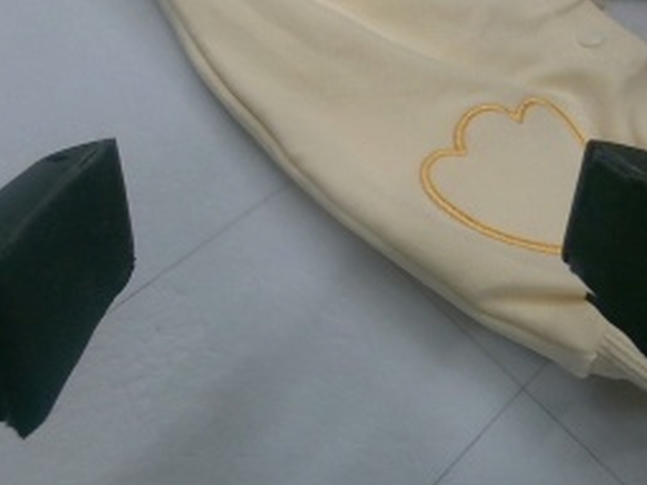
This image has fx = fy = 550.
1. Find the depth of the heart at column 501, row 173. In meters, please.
roughly 0.166 meters
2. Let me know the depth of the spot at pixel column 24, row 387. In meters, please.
roughly 0.071 meters
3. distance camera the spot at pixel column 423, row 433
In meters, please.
roughly 0.146 meters
